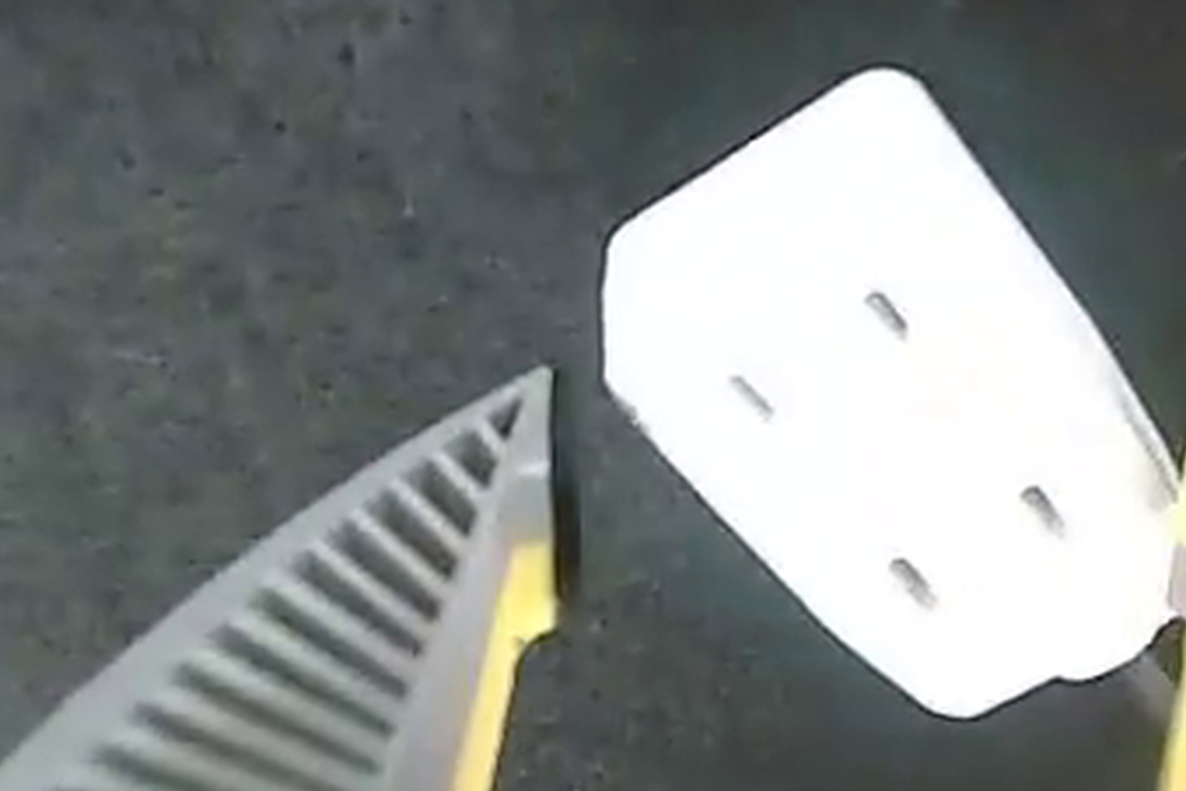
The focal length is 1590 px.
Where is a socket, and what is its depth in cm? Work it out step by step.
Pixel: (900, 393)
Edges: (715, 166), (1084, 681)
Size in pixels = √((1084 - 715)² + (681 - 166)²) = 634 px
Physical size ≈ 4.7 cm
Depth = focal length · physical size / size in pixels = 1590 · 4.7 / 634 = 11.8 cm
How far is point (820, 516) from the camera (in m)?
0.12
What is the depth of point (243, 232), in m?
0.13
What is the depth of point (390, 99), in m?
0.13
